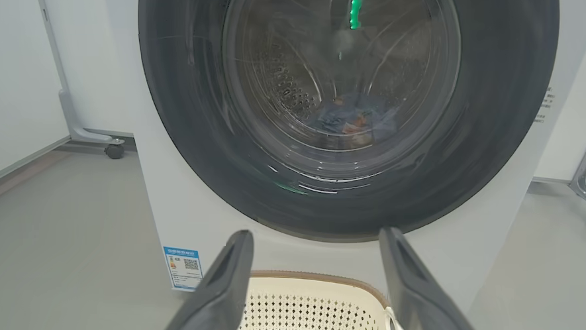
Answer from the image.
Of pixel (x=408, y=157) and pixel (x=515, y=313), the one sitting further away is pixel (x=515, y=313).
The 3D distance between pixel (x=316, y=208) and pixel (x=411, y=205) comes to 13.3 cm.
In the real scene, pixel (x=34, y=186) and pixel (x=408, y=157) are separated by 115.8 cm, point to point.
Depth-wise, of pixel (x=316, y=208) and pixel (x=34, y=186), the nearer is pixel (x=316, y=208).
